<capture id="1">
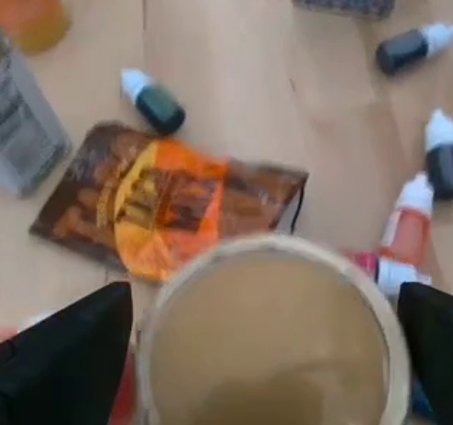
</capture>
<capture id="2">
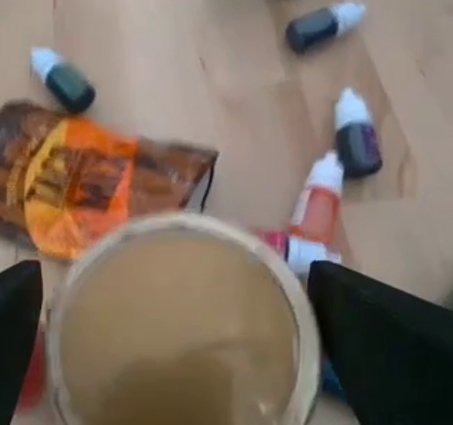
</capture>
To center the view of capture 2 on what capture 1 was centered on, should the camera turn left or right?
Left.

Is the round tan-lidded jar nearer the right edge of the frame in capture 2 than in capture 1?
No.

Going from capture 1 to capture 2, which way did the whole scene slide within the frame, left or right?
Left.

